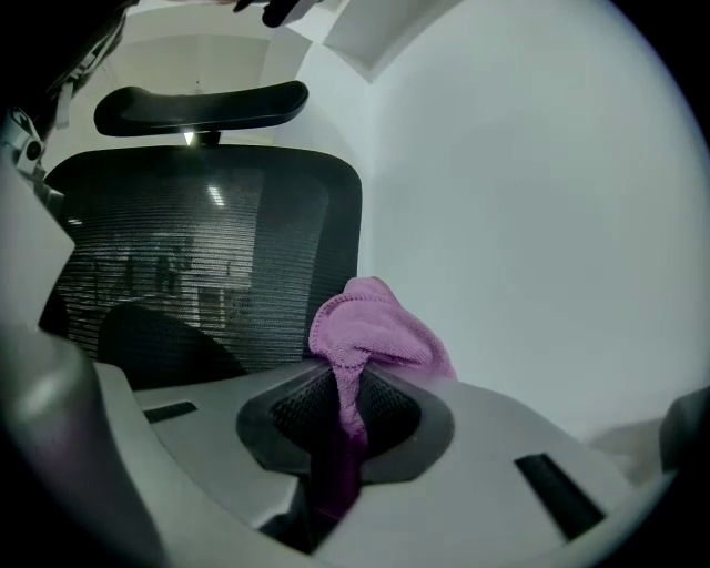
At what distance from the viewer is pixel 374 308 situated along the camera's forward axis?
0.102m

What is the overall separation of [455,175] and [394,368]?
0.657 ft

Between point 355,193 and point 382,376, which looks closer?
point 382,376

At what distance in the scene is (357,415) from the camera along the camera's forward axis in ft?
0.307

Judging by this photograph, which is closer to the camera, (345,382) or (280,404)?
(280,404)

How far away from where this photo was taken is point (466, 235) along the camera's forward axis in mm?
145

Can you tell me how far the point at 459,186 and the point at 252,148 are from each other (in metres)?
0.263

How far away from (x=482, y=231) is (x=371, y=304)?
130mm

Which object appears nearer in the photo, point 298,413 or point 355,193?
point 298,413

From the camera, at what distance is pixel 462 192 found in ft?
0.481

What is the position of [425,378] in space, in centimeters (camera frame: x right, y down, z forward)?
(3.8, 5.0, 7.1)

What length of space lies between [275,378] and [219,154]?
0.267 meters

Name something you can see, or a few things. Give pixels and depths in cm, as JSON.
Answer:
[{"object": "purple cloth", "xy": [376, 327], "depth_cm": 9.7}]

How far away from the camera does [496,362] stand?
109 millimetres

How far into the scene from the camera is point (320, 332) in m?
0.099

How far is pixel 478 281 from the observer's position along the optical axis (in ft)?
0.439

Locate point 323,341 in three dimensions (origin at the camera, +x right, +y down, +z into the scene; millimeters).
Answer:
(-15, 39, 97)

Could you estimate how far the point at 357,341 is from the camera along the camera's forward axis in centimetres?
9.3
